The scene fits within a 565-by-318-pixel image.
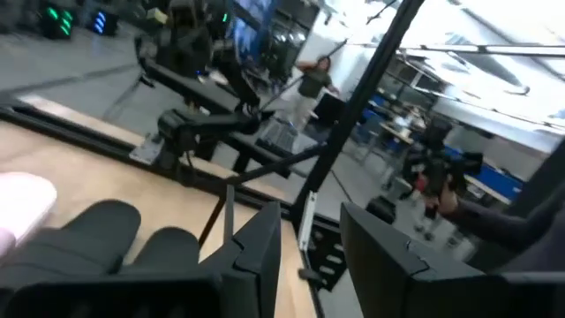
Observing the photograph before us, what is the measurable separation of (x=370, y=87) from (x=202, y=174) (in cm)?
46.8

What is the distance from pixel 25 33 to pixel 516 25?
6.622m

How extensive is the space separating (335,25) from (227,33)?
415.8 cm

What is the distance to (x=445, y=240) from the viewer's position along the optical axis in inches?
149.09

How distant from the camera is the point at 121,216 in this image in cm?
40.0

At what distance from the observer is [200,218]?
0.612 meters

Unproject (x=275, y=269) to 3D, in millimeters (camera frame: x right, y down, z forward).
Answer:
(-3, 33, 88)

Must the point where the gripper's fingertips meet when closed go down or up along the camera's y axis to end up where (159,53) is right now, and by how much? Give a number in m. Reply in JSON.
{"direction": "up", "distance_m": 0.212}

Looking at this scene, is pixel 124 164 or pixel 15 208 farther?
pixel 124 164

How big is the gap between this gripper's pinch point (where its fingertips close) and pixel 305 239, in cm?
61.7

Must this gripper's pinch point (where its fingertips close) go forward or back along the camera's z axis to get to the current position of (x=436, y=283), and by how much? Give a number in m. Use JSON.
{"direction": "back", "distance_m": 0.058}

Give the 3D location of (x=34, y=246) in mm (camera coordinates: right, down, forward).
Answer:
(-248, 83, 281)

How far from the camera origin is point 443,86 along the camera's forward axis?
467.3cm

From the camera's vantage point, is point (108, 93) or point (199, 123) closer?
point (199, 123)

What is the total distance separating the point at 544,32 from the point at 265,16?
174.49 inches

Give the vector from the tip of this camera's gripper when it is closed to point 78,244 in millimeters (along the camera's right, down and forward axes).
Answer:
(-228, 67, 188)

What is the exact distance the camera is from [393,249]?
7.0 centimetres

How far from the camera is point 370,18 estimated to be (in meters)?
4.277

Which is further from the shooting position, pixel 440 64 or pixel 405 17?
pixel 440 64

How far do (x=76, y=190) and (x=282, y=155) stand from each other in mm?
628

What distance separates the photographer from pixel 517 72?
168.35 inches

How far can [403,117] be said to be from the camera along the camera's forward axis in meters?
4.743

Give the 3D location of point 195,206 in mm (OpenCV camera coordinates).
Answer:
(-200, 99, 642)

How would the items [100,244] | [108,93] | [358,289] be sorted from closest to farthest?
[358,289], [100,244], [108,93]

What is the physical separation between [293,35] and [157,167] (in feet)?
13.079

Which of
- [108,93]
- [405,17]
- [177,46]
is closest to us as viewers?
[177,46]

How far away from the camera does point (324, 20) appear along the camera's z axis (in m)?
4.185
